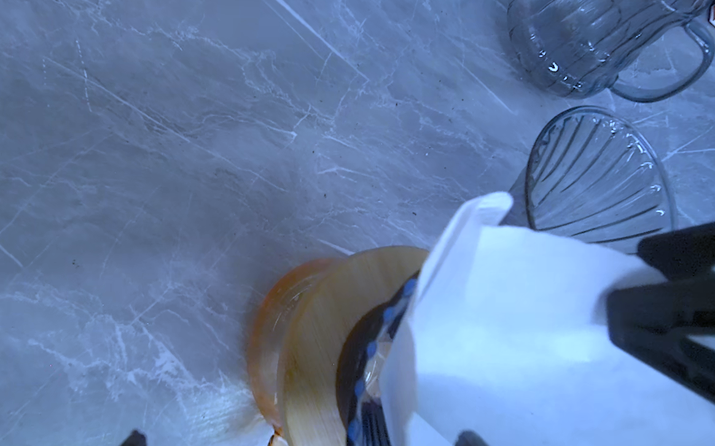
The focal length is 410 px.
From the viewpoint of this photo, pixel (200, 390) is 9 inches away.
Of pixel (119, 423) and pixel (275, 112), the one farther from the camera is pixel (275, 112).
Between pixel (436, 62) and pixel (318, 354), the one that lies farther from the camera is pixel (436, 62).
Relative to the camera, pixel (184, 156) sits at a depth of 9 inches.
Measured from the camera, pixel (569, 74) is 13 inches away.
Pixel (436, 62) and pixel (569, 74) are 4 inches apart.
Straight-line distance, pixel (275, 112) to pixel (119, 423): 8 inches.
